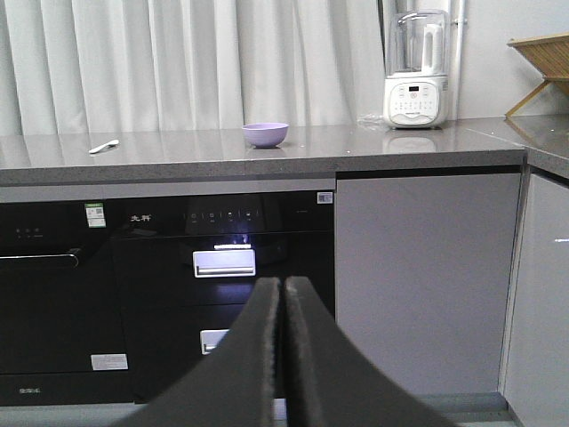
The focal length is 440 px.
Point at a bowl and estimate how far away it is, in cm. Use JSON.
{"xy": [263, 135], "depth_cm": 117.3}
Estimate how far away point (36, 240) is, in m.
1.143
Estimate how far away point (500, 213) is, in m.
1.122
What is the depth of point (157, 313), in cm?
120.8
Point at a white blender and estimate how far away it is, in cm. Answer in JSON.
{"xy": [415, 101], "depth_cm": 138.2}
